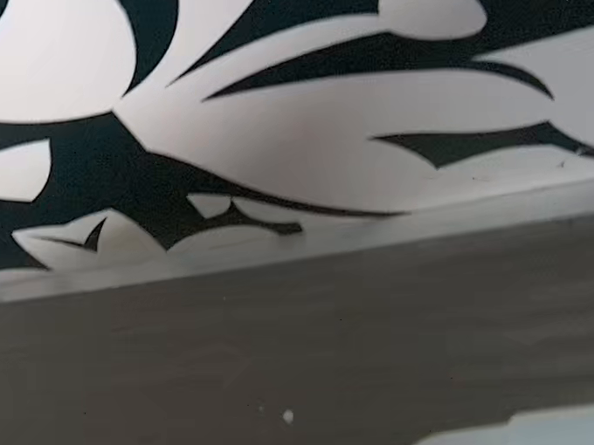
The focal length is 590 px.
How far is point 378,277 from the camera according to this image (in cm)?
44.9

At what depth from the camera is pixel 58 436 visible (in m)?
0.465

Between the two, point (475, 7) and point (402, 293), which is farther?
point (402, 293)

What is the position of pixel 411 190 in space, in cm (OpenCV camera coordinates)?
(6.9, -2.0, 43.6)

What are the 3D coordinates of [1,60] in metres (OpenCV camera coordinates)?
(-0.154, -0.081, 0.281)

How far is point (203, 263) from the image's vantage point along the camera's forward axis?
491mm

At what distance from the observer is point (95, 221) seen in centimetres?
44.6

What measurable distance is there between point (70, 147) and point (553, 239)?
0.307 meters

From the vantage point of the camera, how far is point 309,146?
381 millimetres

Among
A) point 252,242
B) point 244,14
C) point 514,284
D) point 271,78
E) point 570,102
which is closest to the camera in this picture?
point 244,14

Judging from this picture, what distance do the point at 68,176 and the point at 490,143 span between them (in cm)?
26.4

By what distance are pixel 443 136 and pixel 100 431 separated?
323mm

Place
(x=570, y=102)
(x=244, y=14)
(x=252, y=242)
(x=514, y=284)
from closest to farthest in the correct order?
1. (x=244, y=14)
2. (x=570, y=102)
3. (x=514, y=284)
4. (x=252, y=242)

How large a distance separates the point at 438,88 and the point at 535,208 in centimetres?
13.6

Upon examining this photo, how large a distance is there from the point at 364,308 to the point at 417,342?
0.039 metres

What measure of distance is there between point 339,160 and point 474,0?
0.426 ft

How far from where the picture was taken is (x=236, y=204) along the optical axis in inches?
17.24

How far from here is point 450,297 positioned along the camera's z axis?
1.420 ft

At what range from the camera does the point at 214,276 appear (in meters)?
0.481

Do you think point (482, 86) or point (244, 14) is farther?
point (482, 86)

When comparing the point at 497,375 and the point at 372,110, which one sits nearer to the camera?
the point at 372,110

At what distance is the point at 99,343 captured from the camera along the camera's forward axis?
487 mm

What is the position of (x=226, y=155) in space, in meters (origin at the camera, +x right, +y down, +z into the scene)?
(-0.047, -0.040, 0.383)
